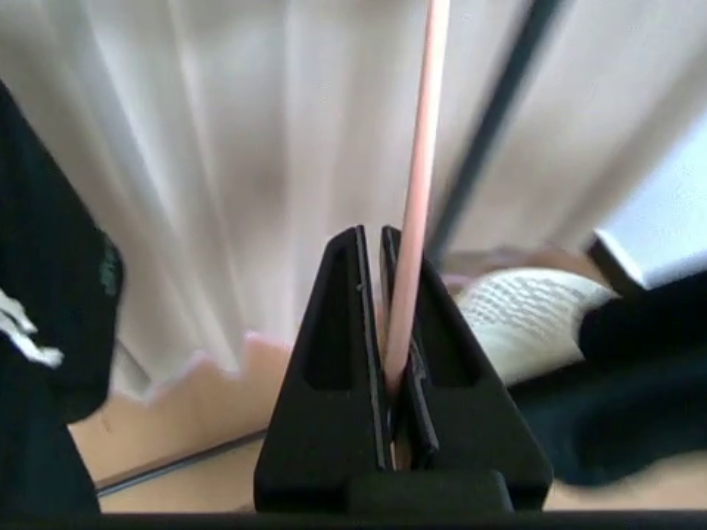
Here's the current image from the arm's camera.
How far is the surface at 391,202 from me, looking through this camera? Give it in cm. 86cm.
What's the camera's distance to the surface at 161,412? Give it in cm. 117cm.
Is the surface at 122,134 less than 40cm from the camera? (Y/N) N.
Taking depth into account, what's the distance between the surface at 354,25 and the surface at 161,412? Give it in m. 1.02m.
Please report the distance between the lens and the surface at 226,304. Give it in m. 0.96m.
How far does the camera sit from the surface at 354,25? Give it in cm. 52cm.
